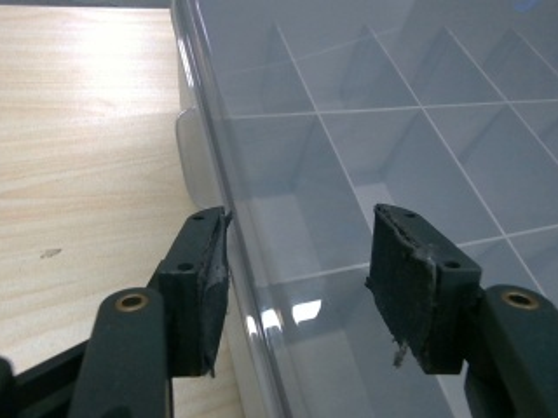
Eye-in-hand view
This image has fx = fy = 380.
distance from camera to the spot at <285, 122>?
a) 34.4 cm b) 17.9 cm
b) 17.9 cm
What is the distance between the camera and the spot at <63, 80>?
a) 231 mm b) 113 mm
a) 231 mm
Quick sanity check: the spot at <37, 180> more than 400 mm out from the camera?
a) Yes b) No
b) No
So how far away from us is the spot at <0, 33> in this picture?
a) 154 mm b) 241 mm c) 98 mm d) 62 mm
b) 241 mm
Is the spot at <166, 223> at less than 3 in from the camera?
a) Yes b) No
b) No
